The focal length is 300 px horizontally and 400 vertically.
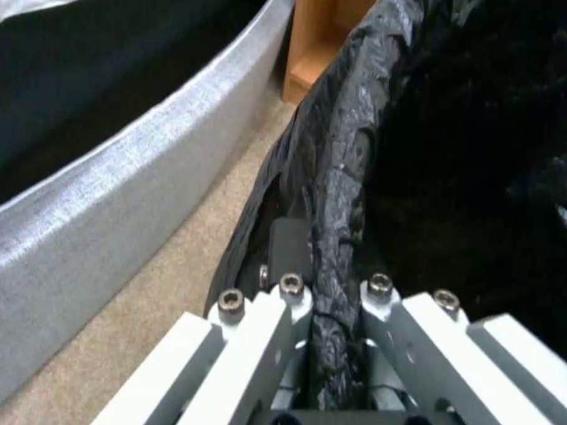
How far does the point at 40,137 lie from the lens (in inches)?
11.37

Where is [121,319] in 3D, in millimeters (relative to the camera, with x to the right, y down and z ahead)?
(-238, 119, 446)

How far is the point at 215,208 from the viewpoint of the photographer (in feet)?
1.888

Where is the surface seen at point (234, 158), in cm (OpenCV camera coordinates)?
(-10.3, -8.5, 64.5)

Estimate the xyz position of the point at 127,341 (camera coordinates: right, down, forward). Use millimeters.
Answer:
(-223, 138, 434)

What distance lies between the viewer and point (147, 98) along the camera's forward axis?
14.99 inches

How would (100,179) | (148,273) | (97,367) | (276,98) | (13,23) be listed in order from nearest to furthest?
(13,23), (100,179), (97,367), (148,273), (276,98)

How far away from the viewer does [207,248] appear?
20.90 inches

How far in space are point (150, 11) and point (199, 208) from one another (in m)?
0.276

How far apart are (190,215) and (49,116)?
0.923 feet

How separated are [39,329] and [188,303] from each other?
0.183 meters

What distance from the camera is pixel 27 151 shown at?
11.15 inches

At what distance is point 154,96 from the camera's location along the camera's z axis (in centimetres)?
39.0

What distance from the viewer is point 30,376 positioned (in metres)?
0.387

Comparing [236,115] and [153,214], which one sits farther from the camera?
[236,115]

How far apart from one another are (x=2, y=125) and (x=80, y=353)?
25.8 centimetres

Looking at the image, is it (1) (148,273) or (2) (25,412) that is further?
(1) (148,273)

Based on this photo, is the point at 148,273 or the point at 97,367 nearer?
the point at 97,367

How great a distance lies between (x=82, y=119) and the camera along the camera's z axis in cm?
31.7

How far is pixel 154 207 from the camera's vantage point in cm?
44.0

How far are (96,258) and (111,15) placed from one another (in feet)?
0.710

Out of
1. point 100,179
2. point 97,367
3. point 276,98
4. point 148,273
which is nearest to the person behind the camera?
point 100,179

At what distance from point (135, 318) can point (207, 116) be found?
0.251m
